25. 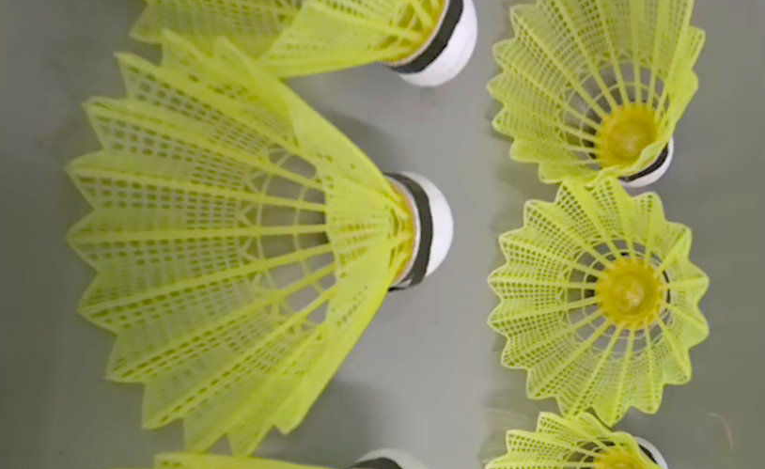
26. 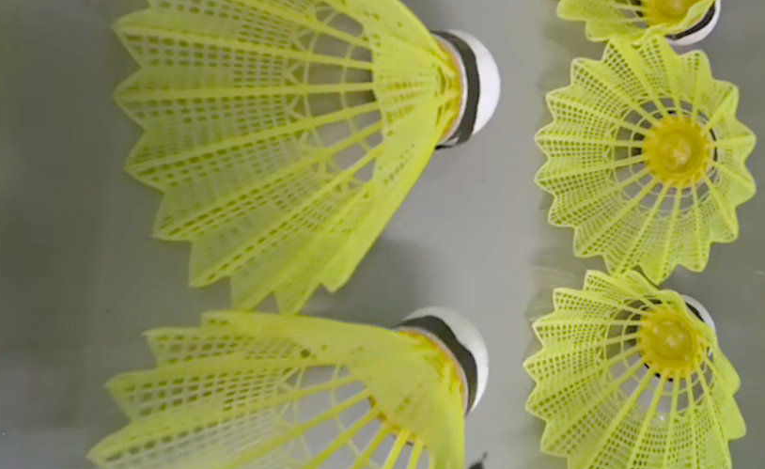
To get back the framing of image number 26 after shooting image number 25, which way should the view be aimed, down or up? Down
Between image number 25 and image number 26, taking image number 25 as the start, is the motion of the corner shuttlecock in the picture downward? No
